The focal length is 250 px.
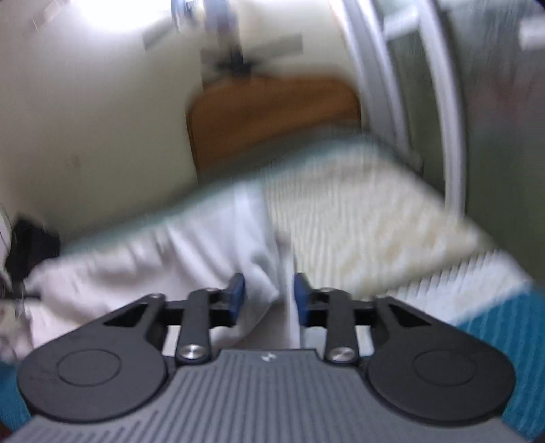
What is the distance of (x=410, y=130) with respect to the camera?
1.463ft

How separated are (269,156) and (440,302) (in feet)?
1.468

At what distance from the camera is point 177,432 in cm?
3.1

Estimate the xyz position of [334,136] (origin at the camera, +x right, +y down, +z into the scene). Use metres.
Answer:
(0.128, -0.188, 0.500)

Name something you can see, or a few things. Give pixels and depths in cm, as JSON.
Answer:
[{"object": "brown headboard", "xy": [273, 119], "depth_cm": 49.3}]

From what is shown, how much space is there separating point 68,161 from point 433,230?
0.819 metres

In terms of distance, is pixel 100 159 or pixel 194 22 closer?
pixel 194 22

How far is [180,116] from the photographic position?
505 millimetres

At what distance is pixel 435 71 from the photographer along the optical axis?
255 millimetres

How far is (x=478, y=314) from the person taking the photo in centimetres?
10.6

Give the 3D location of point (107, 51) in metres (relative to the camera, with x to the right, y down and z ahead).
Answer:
(-0.415, -0.435, 0.417)

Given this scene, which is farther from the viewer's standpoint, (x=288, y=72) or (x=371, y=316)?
(x=288, y=72)

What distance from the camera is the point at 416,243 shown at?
18.2 cm

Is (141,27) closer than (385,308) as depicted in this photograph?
No

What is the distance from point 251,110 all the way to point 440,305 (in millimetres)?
486

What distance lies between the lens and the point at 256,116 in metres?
0.491

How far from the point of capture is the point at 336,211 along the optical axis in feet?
0.910

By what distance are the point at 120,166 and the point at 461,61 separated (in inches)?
28.51
